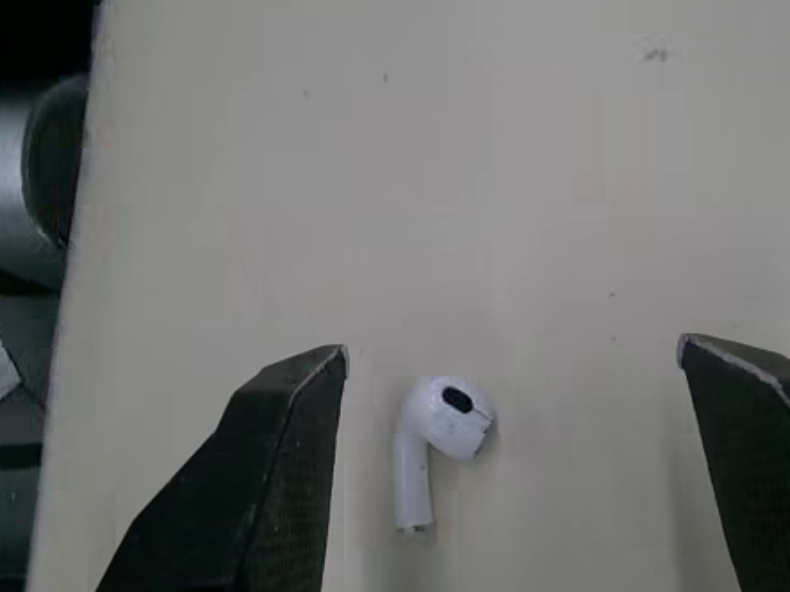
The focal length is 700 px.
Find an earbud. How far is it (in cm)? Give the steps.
Location: (448, 414)
Edge pixels: (396, 517), (464, 382)
Span in the image = √((464 − 396)² + (517 − 382)²) = 151 px
Physical span ≈ 2.9 cm
Depth = focal length × physical span / span in the image = 700 × 2.9 / 151 = 13.4 cm
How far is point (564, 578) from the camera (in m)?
0.130
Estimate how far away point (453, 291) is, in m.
0.142
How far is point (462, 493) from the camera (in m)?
0.134
